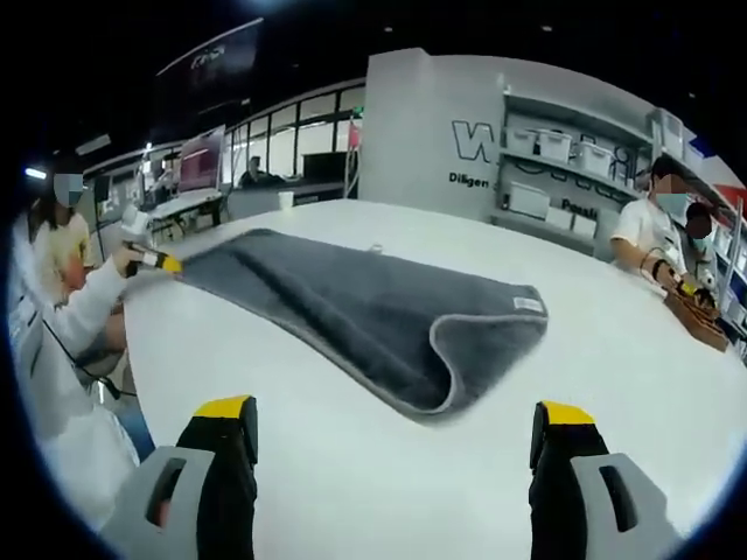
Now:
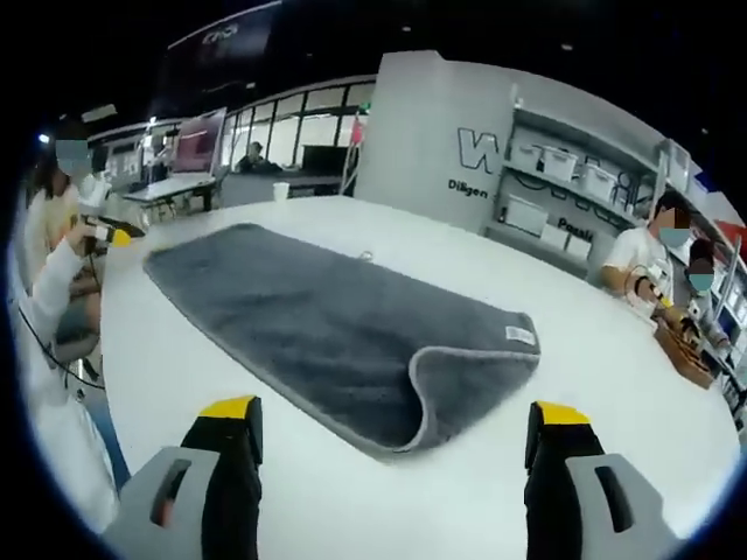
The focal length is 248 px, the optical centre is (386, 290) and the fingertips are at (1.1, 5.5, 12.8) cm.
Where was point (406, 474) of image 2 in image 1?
[442, 435]
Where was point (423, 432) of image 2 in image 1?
[453, 393]
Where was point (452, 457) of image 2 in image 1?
[481, 417]
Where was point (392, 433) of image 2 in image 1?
[425, 396]
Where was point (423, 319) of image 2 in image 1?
[435, 295]
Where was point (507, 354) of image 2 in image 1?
[516, 316]
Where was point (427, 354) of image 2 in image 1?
[443, 323]
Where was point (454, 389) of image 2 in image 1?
[473, 352]
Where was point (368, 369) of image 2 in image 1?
[389, 342]
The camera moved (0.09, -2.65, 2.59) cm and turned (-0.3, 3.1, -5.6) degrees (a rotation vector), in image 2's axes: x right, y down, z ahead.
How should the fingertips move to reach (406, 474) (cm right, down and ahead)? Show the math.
In image 1: (442, 435)
Lens distortion: too large to triangulate
Estimated depth ≈ 15.6 cm
Right of the camera ≈ 1.6 cm
Down from the camera ≈ 14.6 cm
Offset = (right, down, depth) − fingertips = (1.6, 14.6, 15.6) − (1.1, 5.5, 12.8) = (0.5, 9.1, 2.8) cm
Between the fingers? no
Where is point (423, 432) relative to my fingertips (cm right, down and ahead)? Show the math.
In image 1: (453, 393)
Lens distortion: too large to triangulate
Estimated depth ≈ 18.0 cm
Right of the camera ≈ 3.1 cm
Down from the camera ≈ 11.8 cm
Offset = (right, down, depth) − fingertips = (3.1, 11.8, 18.0) − (1.1, 5.5, 12.8) = (2.0, 6.3, 5.2) cm
Between the fingers? no
